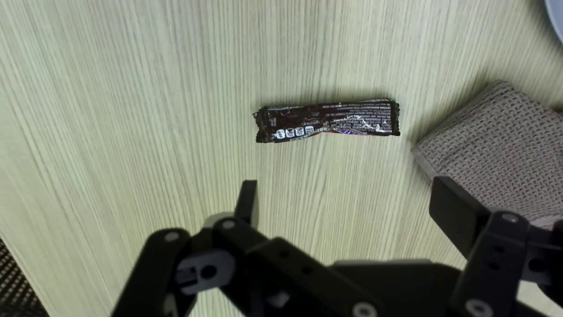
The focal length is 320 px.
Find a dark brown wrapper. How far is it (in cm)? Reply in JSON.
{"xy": [360, 118], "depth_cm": 27.1}
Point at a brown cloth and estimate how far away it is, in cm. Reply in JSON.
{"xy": [493, 148], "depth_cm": 26.8}
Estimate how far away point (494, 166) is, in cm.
27.7
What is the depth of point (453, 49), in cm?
26.6
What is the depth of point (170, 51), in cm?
27.9
